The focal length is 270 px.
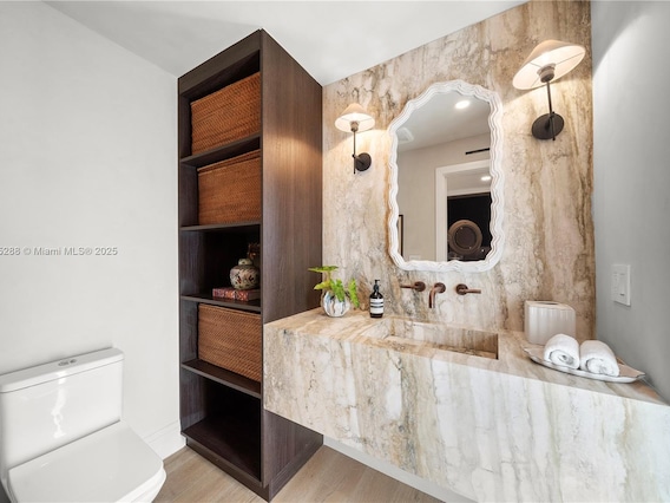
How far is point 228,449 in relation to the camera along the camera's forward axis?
160 centimetres

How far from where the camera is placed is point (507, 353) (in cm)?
99

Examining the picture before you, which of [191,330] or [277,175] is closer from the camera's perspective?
[277,175]

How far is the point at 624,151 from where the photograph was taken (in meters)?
0.86

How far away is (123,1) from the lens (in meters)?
1.26

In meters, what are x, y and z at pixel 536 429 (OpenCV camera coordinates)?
(0.60, 0.53, 0.79)

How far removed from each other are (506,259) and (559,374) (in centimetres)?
59

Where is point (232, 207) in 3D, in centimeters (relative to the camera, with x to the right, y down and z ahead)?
(-62, -27, 166)

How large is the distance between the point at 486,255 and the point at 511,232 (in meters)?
0.15

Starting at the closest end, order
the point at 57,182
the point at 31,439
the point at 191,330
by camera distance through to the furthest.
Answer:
the point at 31,439 < the point at 57,182 < the point at 191,330

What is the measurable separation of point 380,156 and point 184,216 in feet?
4.35

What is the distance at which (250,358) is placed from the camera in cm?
152

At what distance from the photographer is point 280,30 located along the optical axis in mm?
1387

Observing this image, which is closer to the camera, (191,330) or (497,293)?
(497,293)

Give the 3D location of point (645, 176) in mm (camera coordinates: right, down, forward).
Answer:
(906, -218, 757)

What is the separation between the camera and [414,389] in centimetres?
99

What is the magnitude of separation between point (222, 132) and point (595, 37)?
1851 millimetres

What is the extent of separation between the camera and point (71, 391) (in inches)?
47.9

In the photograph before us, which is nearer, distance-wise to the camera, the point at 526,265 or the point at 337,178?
the point at 526,265

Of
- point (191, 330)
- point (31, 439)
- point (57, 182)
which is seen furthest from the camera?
point (191, 330)

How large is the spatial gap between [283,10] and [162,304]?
1729mm

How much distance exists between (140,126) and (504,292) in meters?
2.18

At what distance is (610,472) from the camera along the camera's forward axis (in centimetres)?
70
